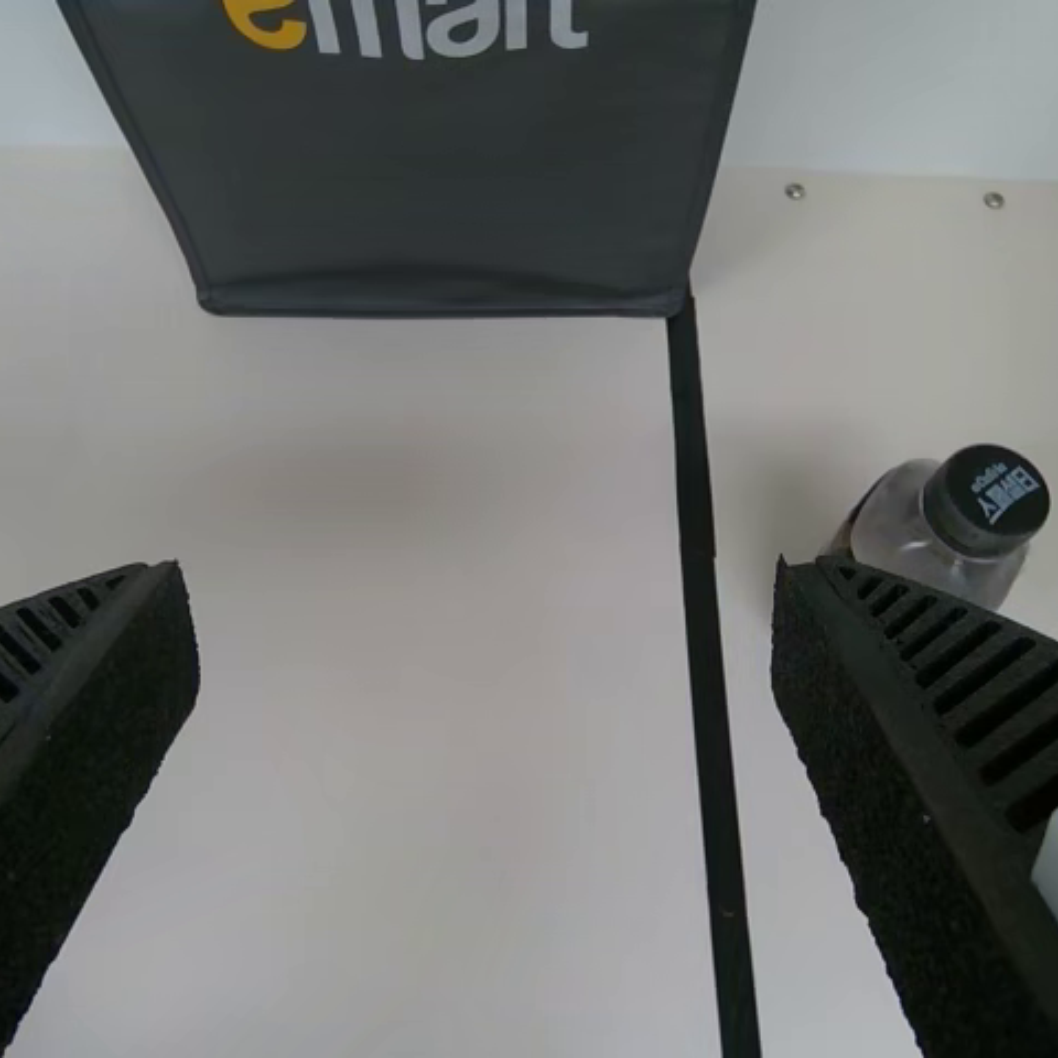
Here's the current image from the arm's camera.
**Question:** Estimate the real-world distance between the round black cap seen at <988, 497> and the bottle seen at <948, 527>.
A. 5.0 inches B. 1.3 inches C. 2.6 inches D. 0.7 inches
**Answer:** D

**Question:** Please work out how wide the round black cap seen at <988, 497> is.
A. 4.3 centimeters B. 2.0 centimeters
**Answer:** A

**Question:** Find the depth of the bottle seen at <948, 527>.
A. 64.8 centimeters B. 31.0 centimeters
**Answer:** B

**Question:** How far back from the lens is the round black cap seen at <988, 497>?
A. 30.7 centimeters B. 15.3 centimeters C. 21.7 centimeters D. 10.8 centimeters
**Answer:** A

